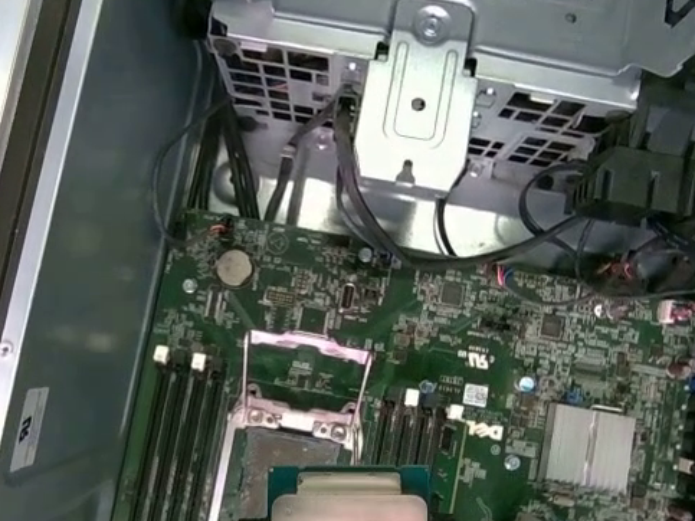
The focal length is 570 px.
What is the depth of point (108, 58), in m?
0.198
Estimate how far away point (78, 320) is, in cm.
22.8
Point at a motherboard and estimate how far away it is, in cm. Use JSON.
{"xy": [301, 350], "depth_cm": 31.9}
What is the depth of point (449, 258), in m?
0.319
